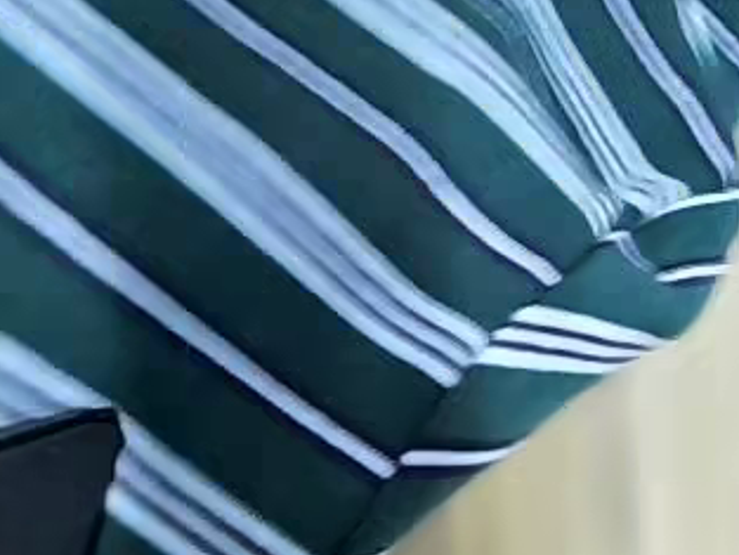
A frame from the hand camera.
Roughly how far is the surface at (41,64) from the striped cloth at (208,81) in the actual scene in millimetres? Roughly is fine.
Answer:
21 millimetres
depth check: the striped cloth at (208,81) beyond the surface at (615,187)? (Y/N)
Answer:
N
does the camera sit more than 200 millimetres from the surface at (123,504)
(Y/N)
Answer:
N
